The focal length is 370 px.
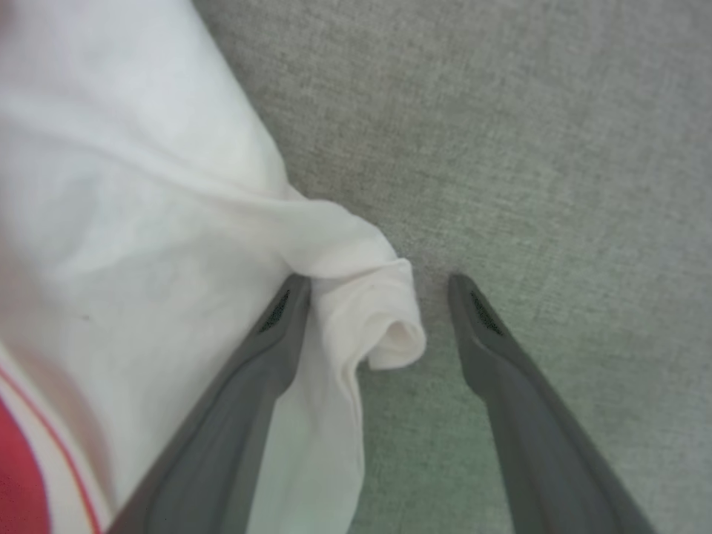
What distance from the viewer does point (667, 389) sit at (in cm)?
11.9

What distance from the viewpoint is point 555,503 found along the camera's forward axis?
55mm

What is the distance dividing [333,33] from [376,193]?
3.4 cm

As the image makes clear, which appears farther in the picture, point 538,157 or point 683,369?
point 683,369

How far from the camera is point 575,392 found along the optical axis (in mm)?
111

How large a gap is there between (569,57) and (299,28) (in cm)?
6.5

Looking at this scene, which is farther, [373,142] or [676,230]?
[676,230]

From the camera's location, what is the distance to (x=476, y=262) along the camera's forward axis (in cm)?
9.3

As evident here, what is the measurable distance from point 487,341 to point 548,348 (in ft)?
0.122

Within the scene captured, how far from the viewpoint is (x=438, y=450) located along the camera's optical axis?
0.108 metres

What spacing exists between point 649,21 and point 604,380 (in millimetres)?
104

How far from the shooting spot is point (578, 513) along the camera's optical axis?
0.053 meters

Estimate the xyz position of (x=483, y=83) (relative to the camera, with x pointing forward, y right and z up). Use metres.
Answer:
(0.082, 0.030, 0.043)

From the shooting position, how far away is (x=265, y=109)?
77mm

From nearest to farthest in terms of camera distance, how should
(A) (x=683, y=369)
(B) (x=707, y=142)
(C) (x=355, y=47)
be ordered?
(C) (x=355, y=47) → (B) (x=707, y=142) → (A) (x=683, y=369)

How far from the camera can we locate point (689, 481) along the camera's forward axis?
5.38 inches

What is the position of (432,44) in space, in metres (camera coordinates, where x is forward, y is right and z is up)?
(0.078, 0.017, 0.049)

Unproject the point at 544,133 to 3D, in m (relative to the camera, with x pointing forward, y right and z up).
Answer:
(0.088, 0.047, 0.034)

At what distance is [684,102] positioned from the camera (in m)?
0.093

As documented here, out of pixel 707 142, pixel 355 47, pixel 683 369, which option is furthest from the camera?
pixel 683 369

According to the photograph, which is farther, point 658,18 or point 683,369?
point 683,369

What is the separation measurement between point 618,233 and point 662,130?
0.100 ft

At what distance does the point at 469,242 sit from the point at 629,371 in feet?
0.250
